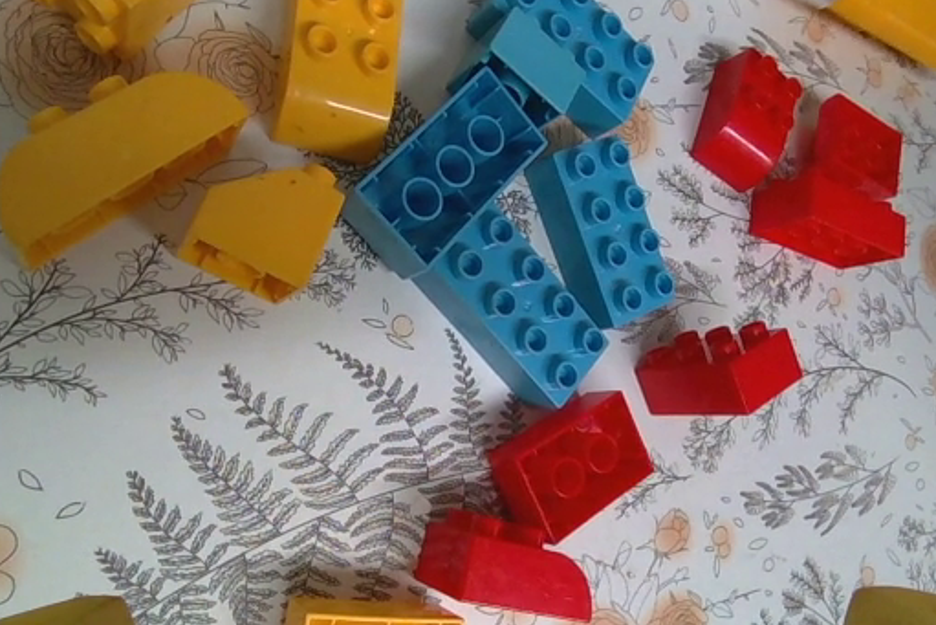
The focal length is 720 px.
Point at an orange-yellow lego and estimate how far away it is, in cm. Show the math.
Pixel: (343, 32)
Opposite edges: (283, 46), (397, 58)
Size in the image = sqrt((397 - 283)**2 + (58 - 46)**2) = 115 px
Actual size ~ 3.3 cm
Depth = focal length * actual size / size in the image = 720 * 3.3 / 115 = 20.7 cm
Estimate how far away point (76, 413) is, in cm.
18.5
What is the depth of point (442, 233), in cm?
22.0
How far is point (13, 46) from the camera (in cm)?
18.3
